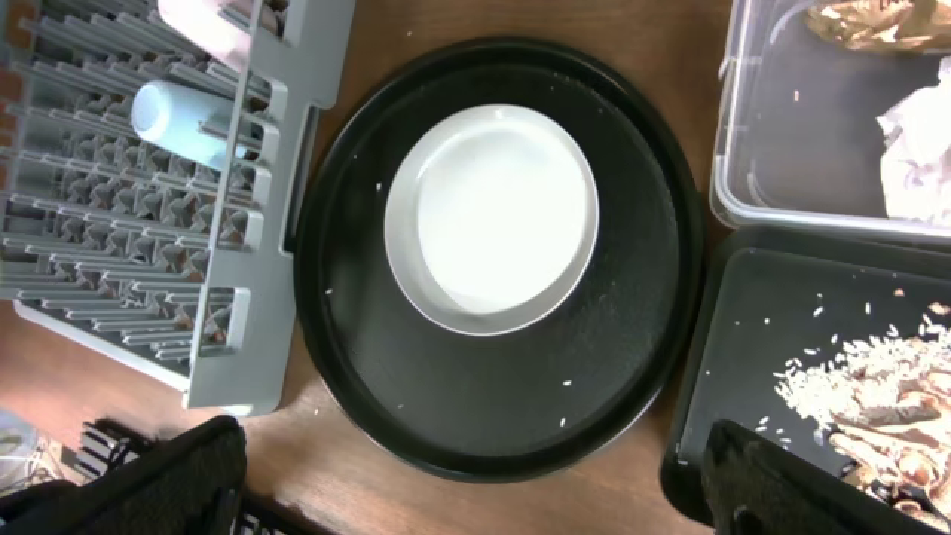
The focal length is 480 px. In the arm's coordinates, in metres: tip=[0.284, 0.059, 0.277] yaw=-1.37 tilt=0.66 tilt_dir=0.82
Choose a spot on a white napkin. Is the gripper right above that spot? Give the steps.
White napkin: pixel (916, 121)
Where the gripper would land: (631, 347)
Offset right in the image ≈ 0.159 m
Offset up in the image ≈ 0.132 m
Image right, in the arm's axes = (cos(yaw), sin(yaw)) = (cos(-1.37), sin(-1.37)) = (0.199, -0.980)
Image up, in the arm's axes = (-sin(yaw), cos(yaw)) = (0.980, 0.199)
Move = offset right × image right + offset up × image up = 0.159 × (0.199, -0.980) + 0.132 × (0.980, 0.199) = (0.161, -0.130) m
Target = tip + move = (0.284, 0.059) + (0.161, -0.130) = (0.445, -0.071) m
Length of the move = √(0.161² + (-0.130)²) = 0.207 m
Lined up (within 0.02 m)? 0.207 ≥ 0.02, so no
